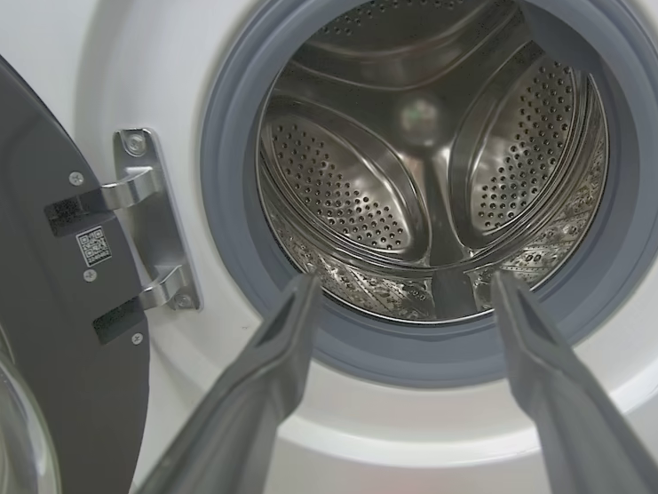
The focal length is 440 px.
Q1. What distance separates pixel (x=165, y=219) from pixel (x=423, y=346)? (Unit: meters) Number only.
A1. 0.244

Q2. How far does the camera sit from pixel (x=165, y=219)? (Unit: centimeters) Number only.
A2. 34.4

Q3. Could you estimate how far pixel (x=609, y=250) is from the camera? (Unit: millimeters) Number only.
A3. 316

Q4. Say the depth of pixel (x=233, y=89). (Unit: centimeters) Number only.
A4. 29.9

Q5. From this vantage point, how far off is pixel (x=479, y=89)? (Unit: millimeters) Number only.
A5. 621

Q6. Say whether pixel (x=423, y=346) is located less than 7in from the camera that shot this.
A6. No.

